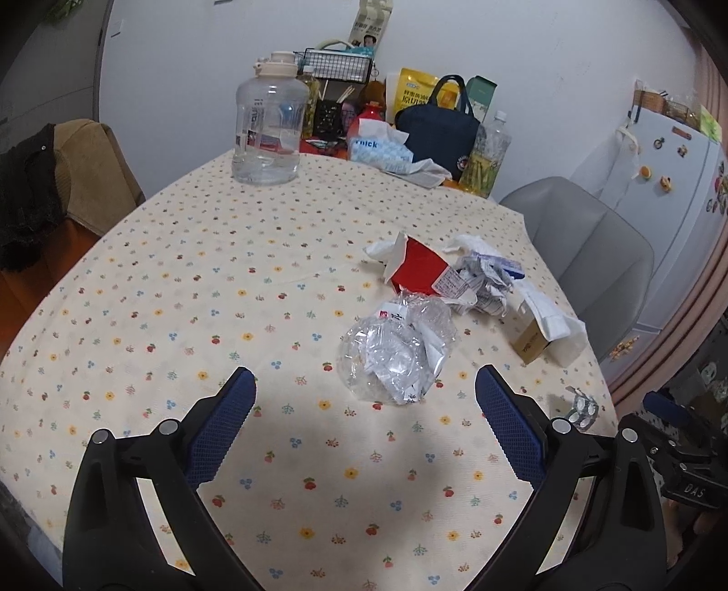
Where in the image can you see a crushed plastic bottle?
[396, 350]

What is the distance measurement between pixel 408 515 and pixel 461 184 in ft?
2.25

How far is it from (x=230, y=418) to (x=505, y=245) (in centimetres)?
47.9

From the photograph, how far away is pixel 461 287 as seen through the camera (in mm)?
249

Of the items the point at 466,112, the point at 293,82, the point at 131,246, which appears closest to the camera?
the point at 131,246

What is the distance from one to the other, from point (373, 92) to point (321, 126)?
22.4 centimetres

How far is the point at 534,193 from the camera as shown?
61.4 centimetres

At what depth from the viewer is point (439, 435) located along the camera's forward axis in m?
0.17

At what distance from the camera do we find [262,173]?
0.40m

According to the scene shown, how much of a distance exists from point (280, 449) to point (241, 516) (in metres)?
0.05

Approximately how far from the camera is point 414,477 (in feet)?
0.48

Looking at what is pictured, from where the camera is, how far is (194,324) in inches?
7.66

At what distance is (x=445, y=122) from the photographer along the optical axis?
23.30 inches

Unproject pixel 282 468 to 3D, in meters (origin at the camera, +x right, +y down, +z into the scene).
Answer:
(-0.048, 0.104, 0.136)

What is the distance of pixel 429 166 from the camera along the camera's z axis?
0.64m

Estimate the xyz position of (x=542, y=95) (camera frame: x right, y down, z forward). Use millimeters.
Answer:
(694, -764, 719)

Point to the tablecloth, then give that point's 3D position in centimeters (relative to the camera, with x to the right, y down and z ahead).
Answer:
(182, 295), at (-16.2, 0.4, 21.3)

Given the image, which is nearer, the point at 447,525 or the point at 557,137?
the point at 447,525

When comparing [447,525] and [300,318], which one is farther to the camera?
[300,318]
